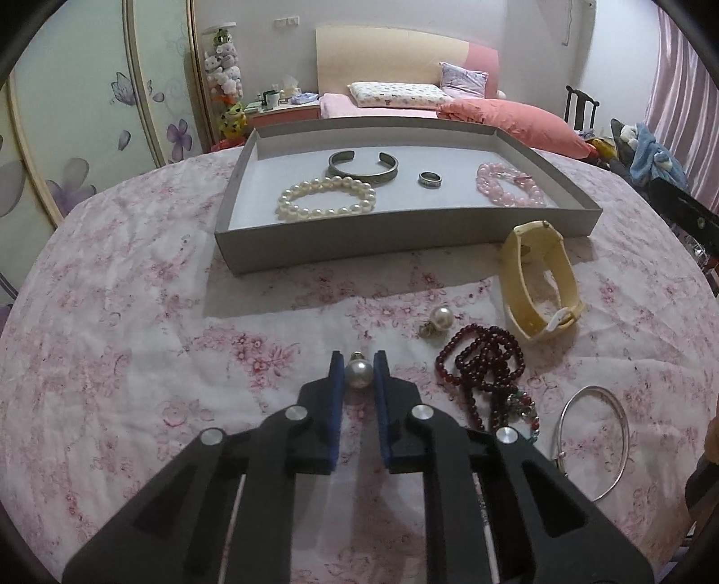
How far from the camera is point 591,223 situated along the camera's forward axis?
186 millimetres

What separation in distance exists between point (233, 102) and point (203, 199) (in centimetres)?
183.6

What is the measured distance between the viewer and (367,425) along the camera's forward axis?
110 millimetres

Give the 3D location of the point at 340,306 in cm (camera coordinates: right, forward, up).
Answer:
(-1.0, 14.9, -0.7)

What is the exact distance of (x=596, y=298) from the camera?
155mm

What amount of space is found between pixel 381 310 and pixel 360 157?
0.193 metres

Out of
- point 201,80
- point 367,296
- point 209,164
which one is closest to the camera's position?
point 367,296

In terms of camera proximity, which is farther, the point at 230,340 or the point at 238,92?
the point at 238,92

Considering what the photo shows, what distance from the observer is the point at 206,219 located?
202 mm

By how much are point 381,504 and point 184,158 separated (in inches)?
73.16

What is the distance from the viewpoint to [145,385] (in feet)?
0.369

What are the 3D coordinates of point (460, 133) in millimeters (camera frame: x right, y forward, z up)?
(134, 303, 210)

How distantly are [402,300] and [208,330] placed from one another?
11.0 cm

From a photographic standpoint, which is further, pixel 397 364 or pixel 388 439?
pixel 397 364

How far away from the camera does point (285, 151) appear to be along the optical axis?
275 millimetres

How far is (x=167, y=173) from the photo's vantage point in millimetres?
279

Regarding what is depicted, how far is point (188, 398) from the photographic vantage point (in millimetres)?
112
